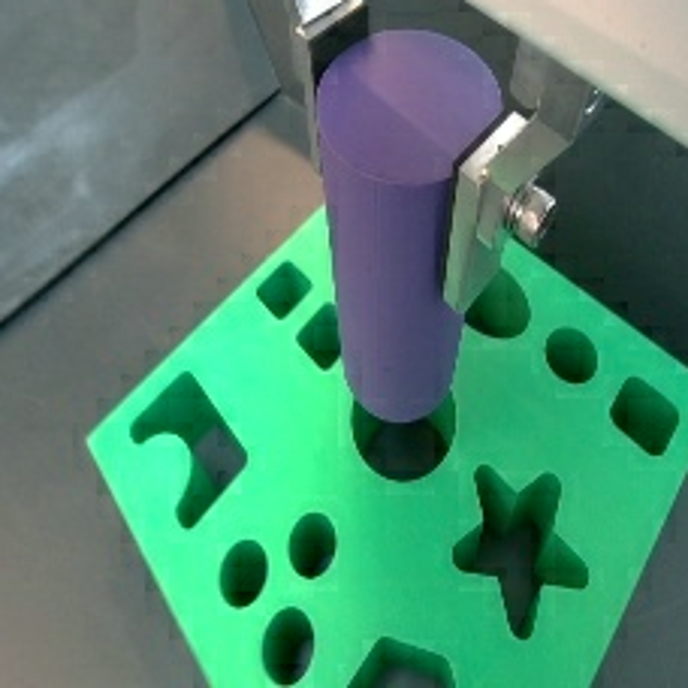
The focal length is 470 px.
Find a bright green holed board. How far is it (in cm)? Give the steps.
Location: (276, 520)
Edges: (157, 371), (632, 588)
Span in pixels = √((632 - 157)² + (588 - 371)²) = 522 px
Actual span ≈ 24.5 cm
Distance from the camera = focal length · actual span / span in pixels = 470 · 24.5 / 522 = 22.1 cm
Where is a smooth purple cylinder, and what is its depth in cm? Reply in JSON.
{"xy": [399, 110], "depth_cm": 12.6}
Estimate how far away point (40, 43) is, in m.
0.374
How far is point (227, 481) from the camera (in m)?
0.278
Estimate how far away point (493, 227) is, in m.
0.114
